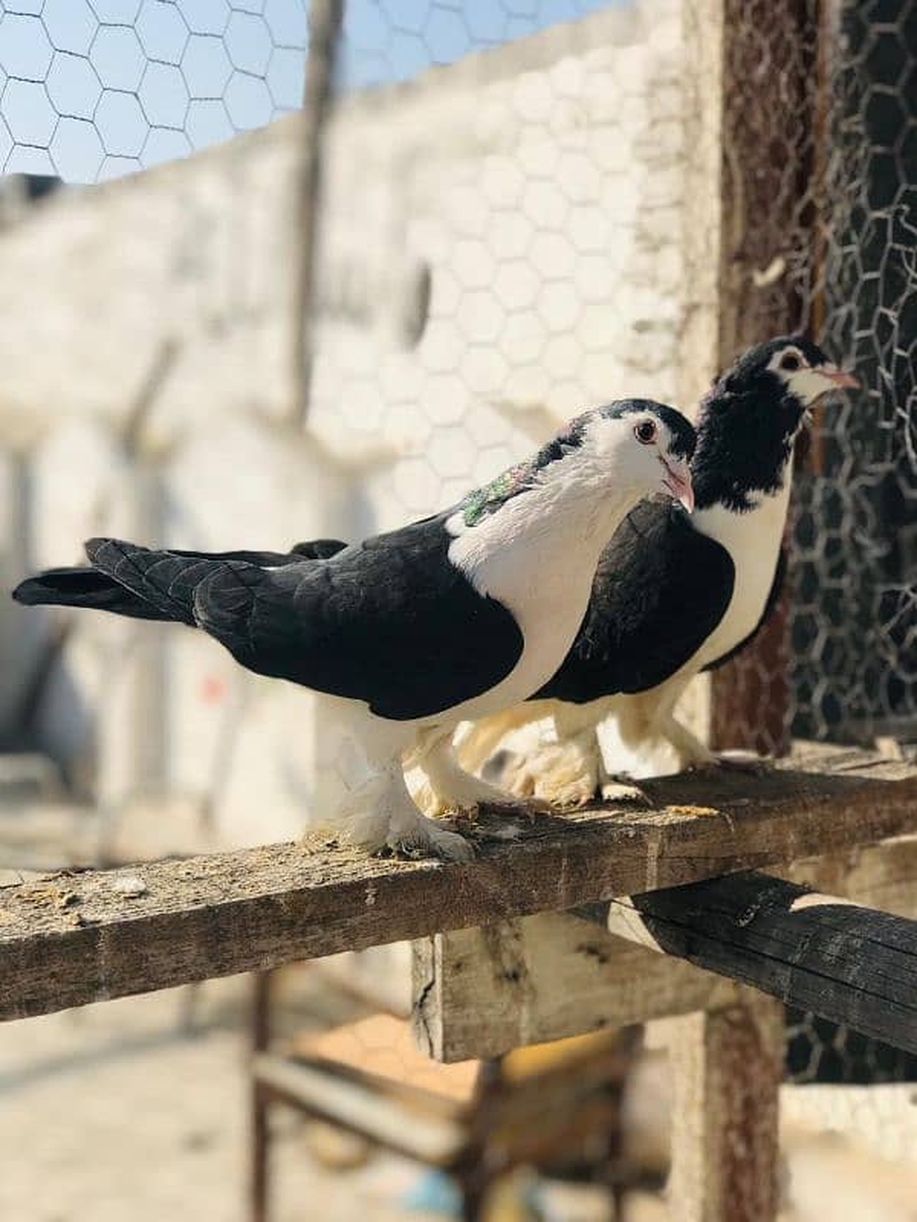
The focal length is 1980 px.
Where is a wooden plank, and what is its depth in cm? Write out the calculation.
Pixel: (544, 986)
Edge pixels: (416, 992), (737, 986)
Size in the image = √((737 - 416)² + (992 - 986)²) = 321 px
Real size ≈ 17.7 cm
Distance = focal length · real size / size in the image = 1980 · 17.7 / 321 = 109.2 cm
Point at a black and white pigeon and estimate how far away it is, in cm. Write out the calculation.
Pixel: (417, 605)
Edge pixels: (19, 601), (688, 504)
Size in the image = √((688 - 19)² + (601 - 504)²) = 676 px
Real size ≈ 31.4 cm
Distance = focal length · real size / size in the image = 1980 · 31.4 / 676 = 92.0 cm
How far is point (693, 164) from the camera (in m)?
1.24
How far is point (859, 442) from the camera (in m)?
1.42
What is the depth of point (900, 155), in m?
1.42
